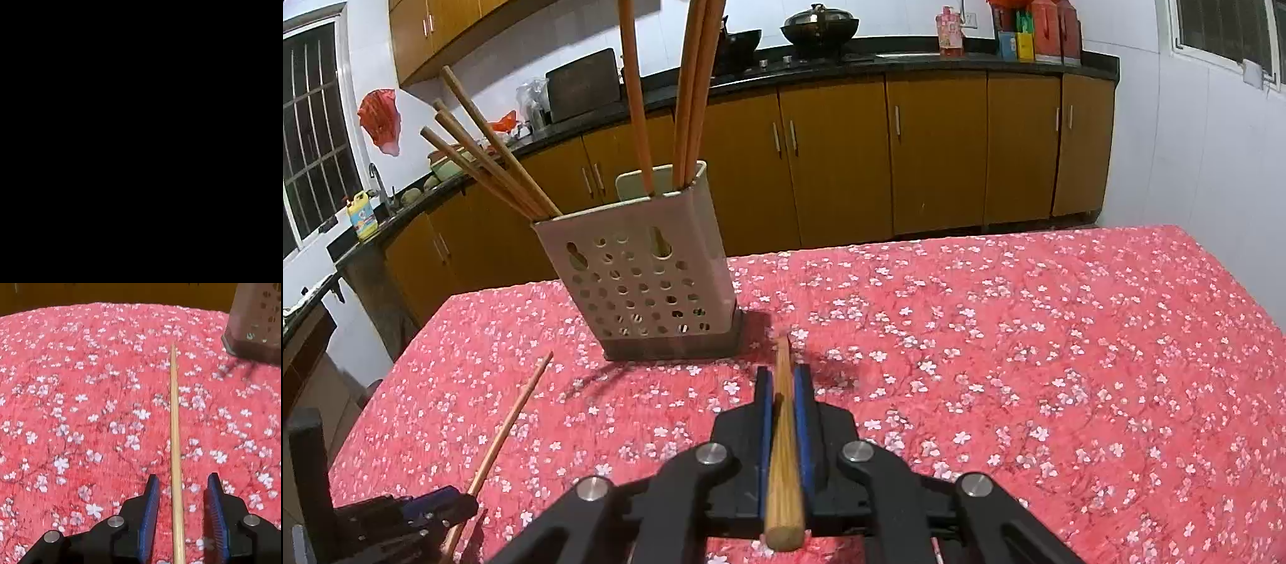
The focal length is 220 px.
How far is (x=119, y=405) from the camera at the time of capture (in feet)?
0.594

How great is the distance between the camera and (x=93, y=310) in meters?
0.322

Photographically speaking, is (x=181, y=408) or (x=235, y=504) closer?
(x=235, y=504)

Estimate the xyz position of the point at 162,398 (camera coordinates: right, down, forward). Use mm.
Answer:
(19, -22, 187)

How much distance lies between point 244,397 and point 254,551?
0.165 m

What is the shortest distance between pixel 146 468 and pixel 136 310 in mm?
277

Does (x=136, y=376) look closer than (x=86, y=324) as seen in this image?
Yes

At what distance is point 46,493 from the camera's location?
0.131 metres

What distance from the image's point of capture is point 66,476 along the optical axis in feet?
0.456

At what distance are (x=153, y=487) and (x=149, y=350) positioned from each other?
0.177 metres

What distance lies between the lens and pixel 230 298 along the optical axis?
1.146m

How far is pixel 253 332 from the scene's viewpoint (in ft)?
0.693

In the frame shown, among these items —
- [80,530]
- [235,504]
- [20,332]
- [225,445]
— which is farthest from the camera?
[20,332]

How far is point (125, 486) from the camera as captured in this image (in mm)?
135

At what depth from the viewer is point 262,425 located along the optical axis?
0.549ft

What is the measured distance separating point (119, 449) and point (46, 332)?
23.3 cm

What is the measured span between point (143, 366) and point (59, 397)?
9.0 cm

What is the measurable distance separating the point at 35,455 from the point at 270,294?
0.269 metres

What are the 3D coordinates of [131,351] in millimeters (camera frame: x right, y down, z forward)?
(-12, -82, 237)

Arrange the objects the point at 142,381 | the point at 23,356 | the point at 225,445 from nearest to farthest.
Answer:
the point at 225,445, the point at 142,381, the point at 23,356

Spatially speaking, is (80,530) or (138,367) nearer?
(80,530)

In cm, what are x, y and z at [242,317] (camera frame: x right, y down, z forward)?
(11.0, -12.2, 20.2)

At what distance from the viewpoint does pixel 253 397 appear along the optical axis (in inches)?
7.48
